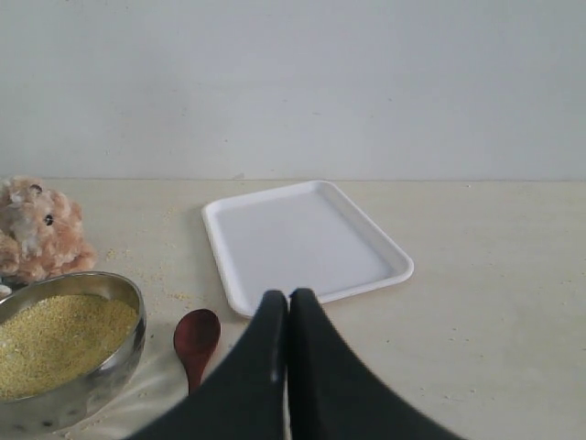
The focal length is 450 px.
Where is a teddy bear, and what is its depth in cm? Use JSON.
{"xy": [43, 245], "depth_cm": 43.5}
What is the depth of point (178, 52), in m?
0.628
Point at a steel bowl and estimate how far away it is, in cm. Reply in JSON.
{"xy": [49, 412], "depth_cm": 29.6}
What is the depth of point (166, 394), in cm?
35.9
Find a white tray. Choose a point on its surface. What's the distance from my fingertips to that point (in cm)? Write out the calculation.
Where the fingertips would meet: at (288, 321), depth ≈ 12.0 cm
White tray: at (286, 238), depth ≈ 55.3 cm
Ahead = object depth − fingertip depth = 55.3 − 12.0 = 43.3 cm
Right of the fingertips ≈ -0.5 cm
Down from the fingertips ≈ 1.4 cm
Straight-line distance = √(ahead² + right² + down²) = √(43.3² + (-0.5)² + 1.4²) = 43.3 cm
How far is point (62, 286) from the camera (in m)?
0.402
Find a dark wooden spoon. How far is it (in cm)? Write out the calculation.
Position in the image: (196, 336)
Opposite edges: (173, 340), (210, 356)
Size in pixels = √((210 − 173)² + (356 − 340)²) = 40 px
Physical size ≈ 3.7 cm
Depth = focal length × physical size ÷ size in pixels = 450 × 3.7 ÷ 40 = 41.6 cm
